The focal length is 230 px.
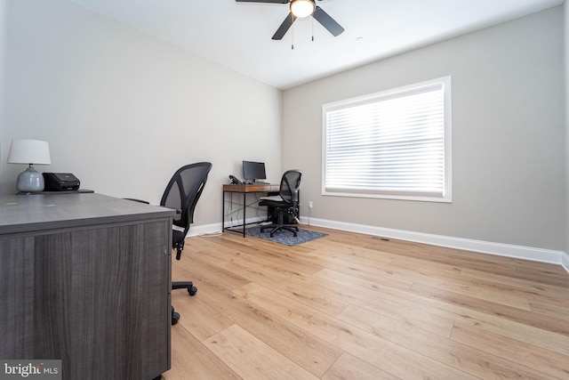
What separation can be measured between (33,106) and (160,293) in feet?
8.18

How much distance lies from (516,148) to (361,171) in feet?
5.80

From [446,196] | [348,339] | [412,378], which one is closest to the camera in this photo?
[412,378]

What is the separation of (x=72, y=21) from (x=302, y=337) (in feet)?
11.5

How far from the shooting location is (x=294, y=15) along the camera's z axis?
2.19 metres

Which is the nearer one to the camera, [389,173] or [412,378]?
[412,378]

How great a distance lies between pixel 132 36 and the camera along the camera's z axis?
8.78ft

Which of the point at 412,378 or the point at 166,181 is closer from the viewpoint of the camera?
the point at 412,378

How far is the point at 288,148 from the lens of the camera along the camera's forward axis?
4.58 meters

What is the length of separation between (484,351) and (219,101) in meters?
3.83

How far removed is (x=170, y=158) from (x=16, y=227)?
2.56m

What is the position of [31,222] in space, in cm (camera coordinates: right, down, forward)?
(-73, 10, 65)

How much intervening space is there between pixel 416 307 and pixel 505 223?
1973mm

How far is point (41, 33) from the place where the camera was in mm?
2117

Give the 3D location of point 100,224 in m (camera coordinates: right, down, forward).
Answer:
(-0.63, 0.12, 0.78)

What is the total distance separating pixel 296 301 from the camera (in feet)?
5.10

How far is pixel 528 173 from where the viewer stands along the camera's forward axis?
243 centimetres

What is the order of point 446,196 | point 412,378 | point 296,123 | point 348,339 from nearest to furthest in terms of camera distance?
point 412,378, point 348,339, point 446,196, point 296,123

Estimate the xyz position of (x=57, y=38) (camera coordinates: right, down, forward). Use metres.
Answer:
(-2.21, -1.47, 2.20)

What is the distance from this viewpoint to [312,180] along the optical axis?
425 centimetres

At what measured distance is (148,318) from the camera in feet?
2.84

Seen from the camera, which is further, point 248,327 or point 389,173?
point 389,173

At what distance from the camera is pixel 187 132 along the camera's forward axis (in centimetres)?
317
